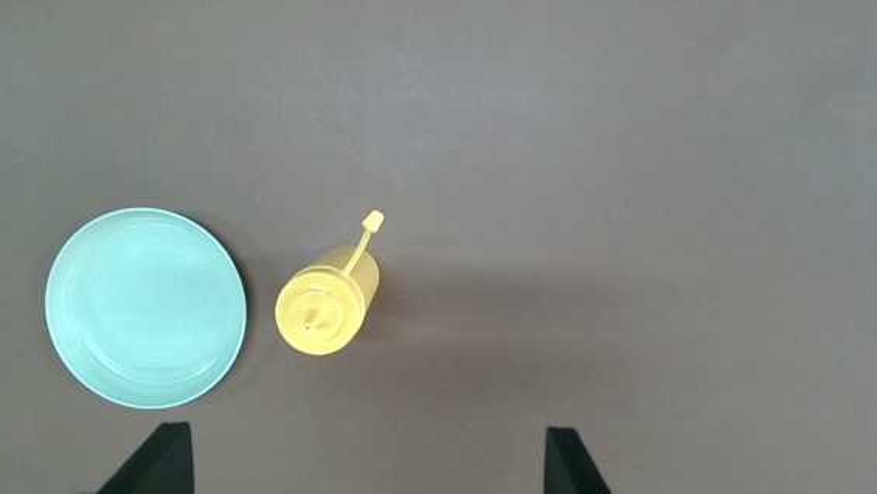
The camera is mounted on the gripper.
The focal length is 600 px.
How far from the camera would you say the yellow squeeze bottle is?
0.425 m
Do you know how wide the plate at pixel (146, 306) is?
0.195 m
